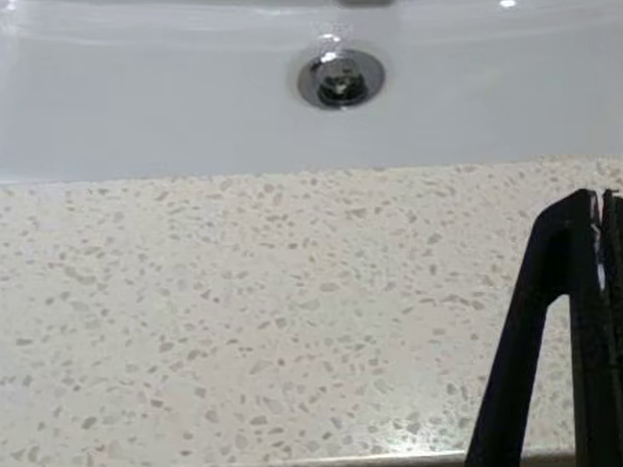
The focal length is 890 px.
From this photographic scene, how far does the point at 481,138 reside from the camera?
56.8cm

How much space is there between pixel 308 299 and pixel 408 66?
1.086ft

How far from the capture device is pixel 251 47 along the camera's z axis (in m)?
0.667

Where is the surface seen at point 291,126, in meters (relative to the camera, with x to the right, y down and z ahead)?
(-0.010, -0.072, 0.611)

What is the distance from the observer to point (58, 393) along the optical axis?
331mm

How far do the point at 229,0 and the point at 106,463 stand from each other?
445 mm

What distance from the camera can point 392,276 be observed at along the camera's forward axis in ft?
1.092

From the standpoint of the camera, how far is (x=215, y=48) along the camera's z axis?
2.196ft

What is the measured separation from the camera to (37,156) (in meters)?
0.618

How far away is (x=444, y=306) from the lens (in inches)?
12.56

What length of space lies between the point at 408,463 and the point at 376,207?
10.8cm

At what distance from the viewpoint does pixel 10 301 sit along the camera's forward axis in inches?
14.21

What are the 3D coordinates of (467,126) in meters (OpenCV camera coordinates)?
(0.102, -0.071, 0.578)

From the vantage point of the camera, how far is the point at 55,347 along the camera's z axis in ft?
1.127

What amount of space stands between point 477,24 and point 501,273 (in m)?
0.360

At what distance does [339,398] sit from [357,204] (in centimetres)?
8.5

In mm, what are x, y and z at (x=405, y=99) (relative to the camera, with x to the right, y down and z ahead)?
(65, -91, 606)
